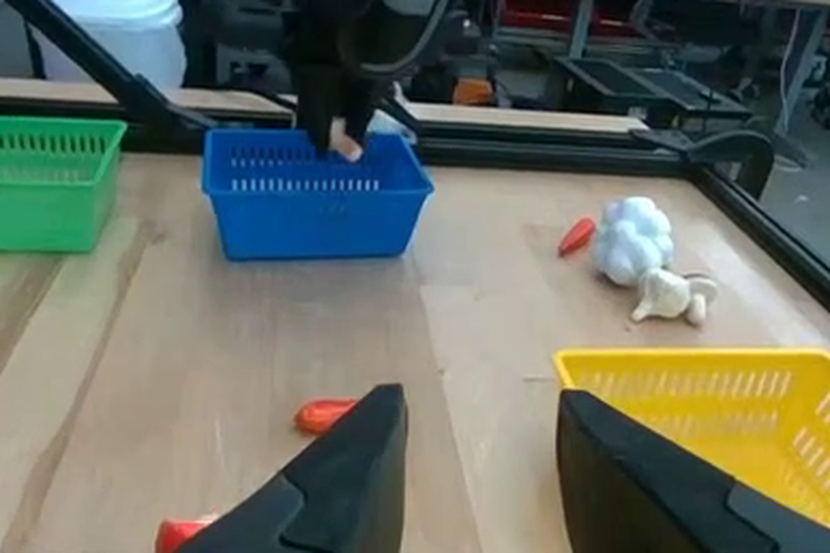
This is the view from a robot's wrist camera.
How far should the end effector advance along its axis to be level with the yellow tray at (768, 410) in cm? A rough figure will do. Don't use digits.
Twenty-two centimetres

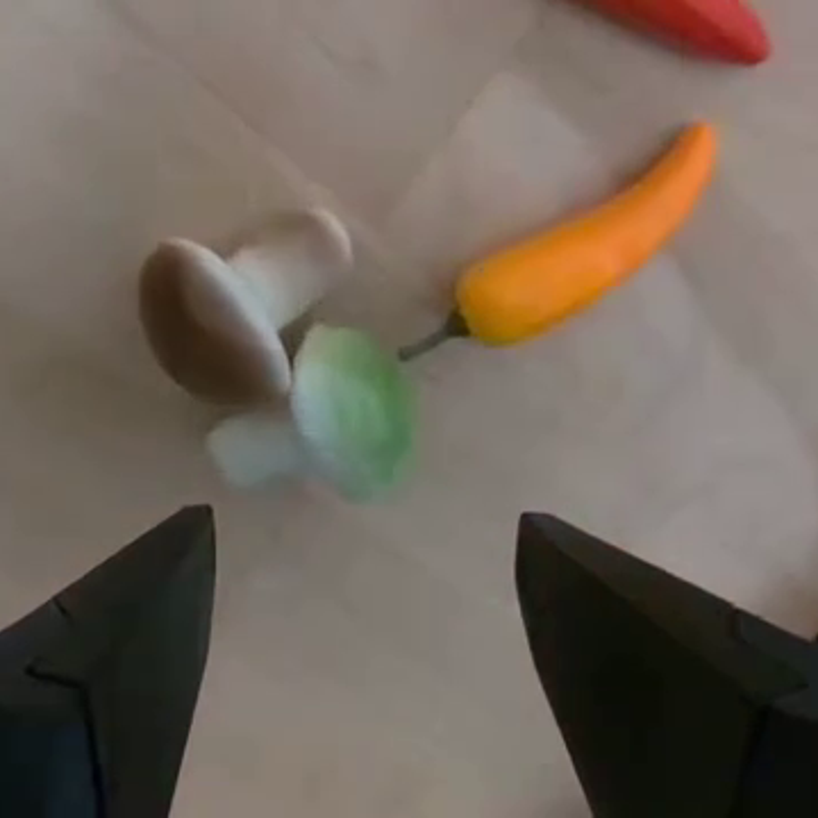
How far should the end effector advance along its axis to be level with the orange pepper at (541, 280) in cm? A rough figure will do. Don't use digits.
Two centimetres

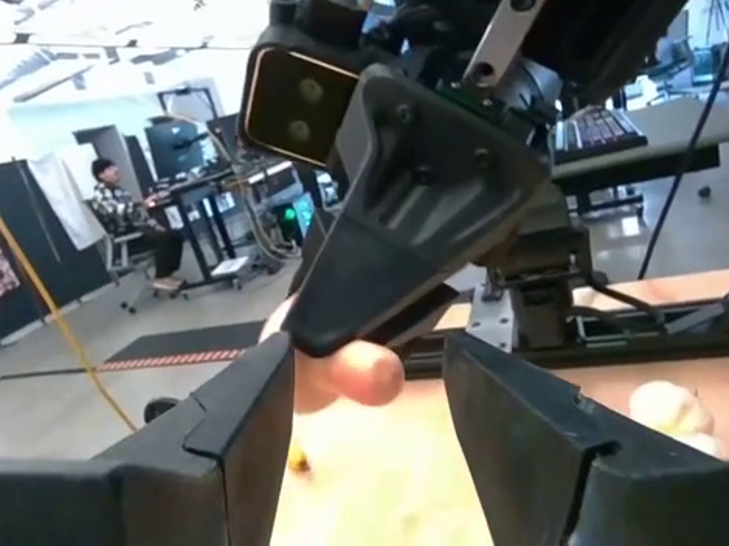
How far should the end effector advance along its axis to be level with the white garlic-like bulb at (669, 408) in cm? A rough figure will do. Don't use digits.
Eighteen centimetres

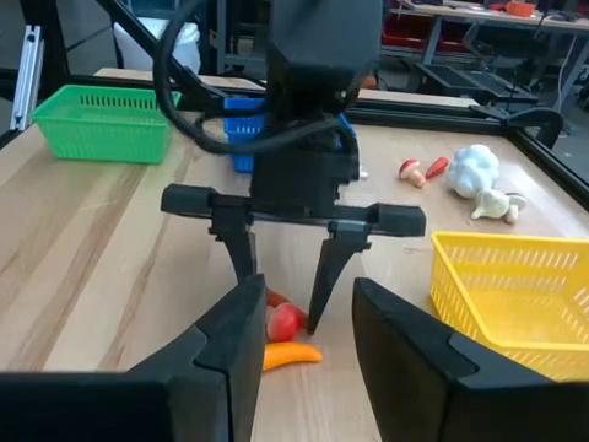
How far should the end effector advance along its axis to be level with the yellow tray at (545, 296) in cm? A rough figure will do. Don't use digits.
Twenty centimetres

